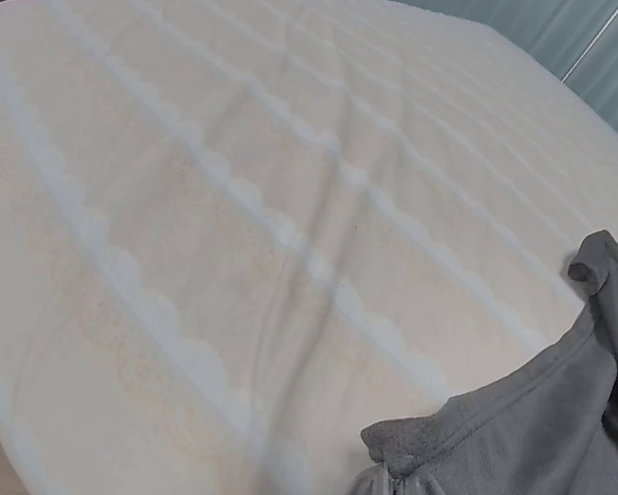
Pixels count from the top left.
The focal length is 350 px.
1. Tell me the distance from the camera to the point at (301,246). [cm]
18.2
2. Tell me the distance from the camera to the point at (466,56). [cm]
57.0
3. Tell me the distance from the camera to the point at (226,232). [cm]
17.6
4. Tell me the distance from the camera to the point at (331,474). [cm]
11.7
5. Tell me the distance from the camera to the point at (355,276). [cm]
17.9
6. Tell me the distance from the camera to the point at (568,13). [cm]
101.0
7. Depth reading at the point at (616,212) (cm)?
36.7
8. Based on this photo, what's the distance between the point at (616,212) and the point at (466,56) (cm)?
39.6
